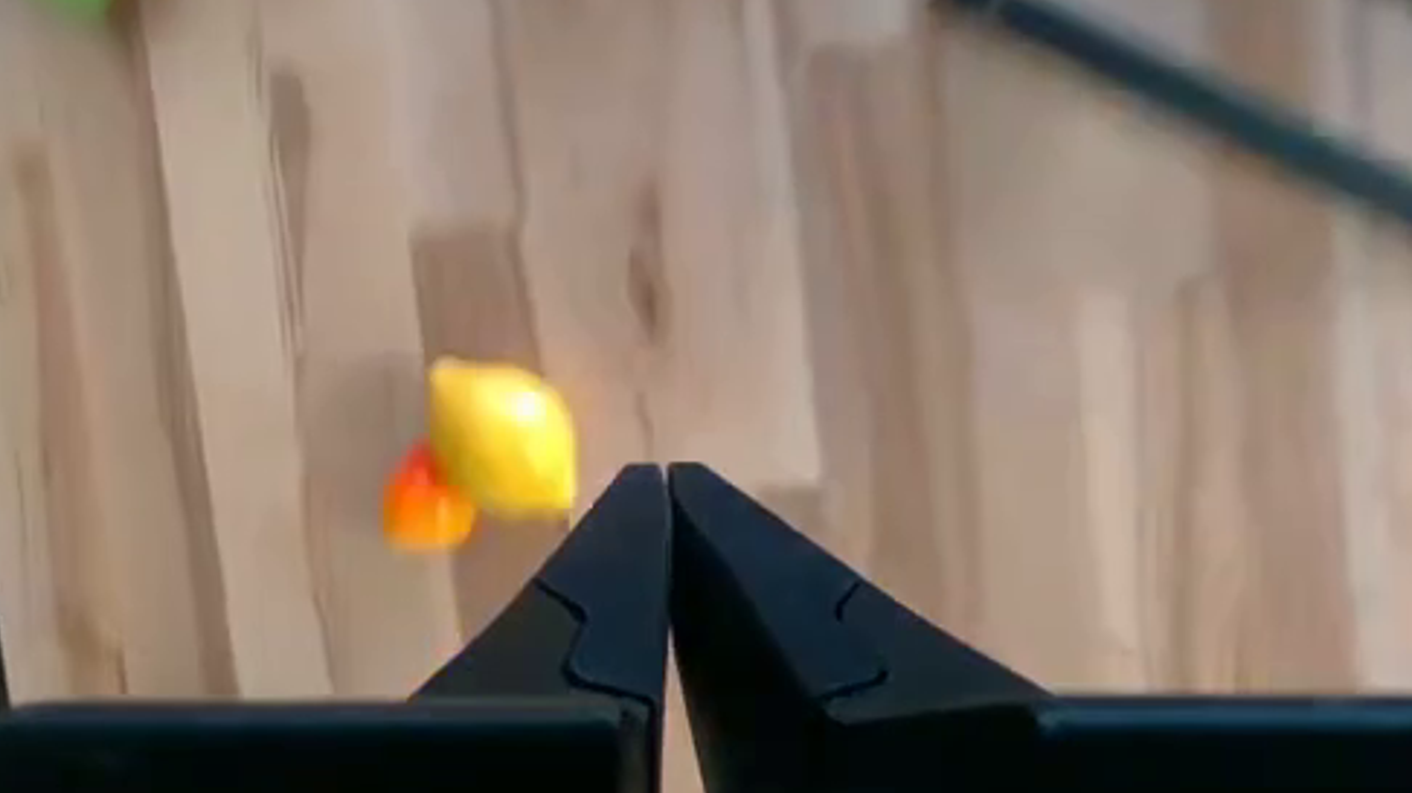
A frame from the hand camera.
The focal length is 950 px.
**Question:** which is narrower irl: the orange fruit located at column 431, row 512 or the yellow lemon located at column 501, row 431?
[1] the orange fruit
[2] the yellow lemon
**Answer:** [1]

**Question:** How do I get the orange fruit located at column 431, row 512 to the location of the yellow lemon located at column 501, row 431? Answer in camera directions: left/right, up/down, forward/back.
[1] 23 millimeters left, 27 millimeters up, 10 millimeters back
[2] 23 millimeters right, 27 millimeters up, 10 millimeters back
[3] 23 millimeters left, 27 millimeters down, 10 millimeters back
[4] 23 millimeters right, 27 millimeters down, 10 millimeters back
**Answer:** [2]

